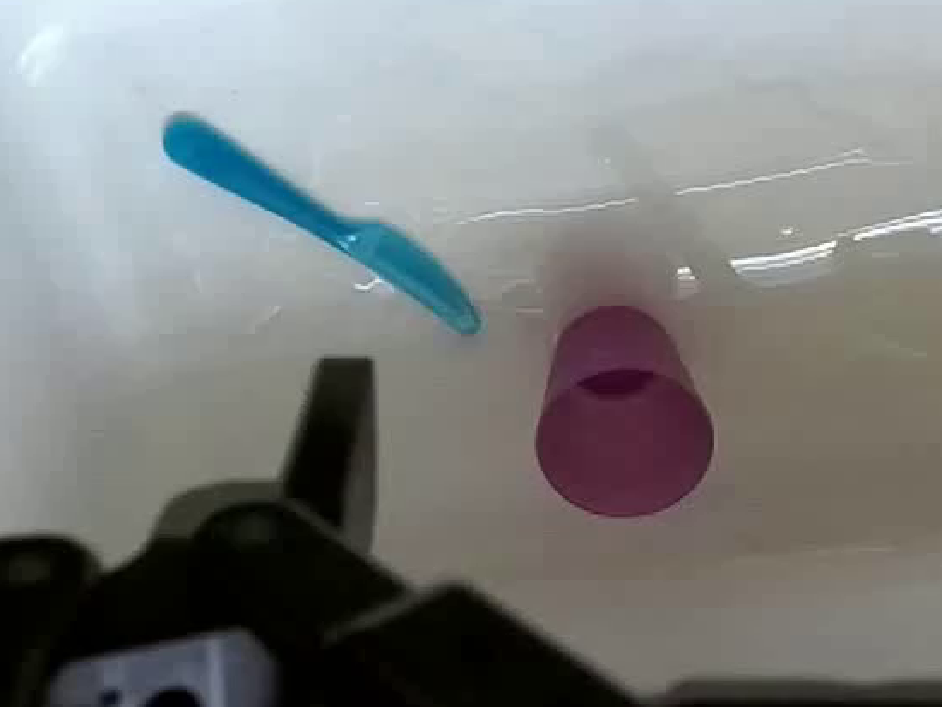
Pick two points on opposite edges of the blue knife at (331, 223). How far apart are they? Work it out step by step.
Actual size ≈ 17.1 cm
Opposite edges: (165, 124), (479, 311)
Size in the image = sqrt((479 - 165)^2 + (311 - 124)^2) = 365 px
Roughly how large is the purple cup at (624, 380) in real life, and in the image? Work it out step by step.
Actual size ≈ 10.2 cm
Opposite edges: (624, 305), (624, 517)
Size in the image = 517 - 305 = 212 px
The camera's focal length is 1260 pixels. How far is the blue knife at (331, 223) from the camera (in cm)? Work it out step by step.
Distance from the camera = focal length * actual size / size in the image = 1260 * 17.1 / 365 = 59.0 cm
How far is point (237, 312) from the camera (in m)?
0.613
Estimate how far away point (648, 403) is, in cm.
54.7
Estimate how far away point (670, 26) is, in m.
0.549
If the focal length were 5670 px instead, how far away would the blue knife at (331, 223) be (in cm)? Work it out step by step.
Distance from the camera = focal length * actual size / size in the image = 5670 * 17.1 / 365 = 265.6 cm
